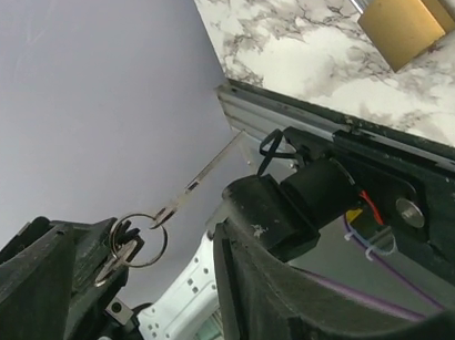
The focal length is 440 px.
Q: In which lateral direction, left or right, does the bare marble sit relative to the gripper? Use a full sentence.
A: Relative to my fingers, the bare marble is on my right.
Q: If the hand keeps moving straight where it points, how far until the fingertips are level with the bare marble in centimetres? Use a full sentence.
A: Along the tool axis, the bare marble sits beyond the tool tip by 29.2 cm.
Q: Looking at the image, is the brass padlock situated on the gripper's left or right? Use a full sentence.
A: Horizontally, the brass padlock is offset from the gripper to the right.
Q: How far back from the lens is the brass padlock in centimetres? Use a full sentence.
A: The depth of the brass padlock is 25.6 cm.
